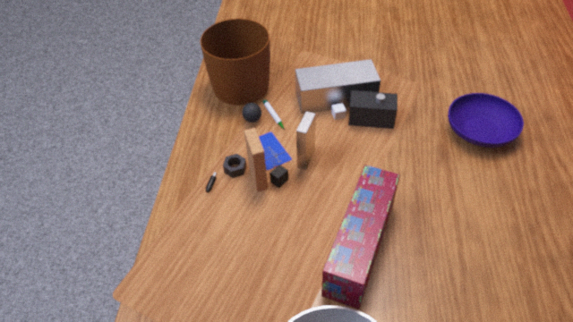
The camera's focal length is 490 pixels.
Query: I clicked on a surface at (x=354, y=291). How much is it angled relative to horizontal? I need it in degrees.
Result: 90
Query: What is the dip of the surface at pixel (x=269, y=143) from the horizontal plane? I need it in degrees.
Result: 0
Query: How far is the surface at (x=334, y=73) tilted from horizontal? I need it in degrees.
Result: 0
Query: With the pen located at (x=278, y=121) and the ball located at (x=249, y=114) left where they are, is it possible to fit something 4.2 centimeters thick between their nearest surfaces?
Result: No.
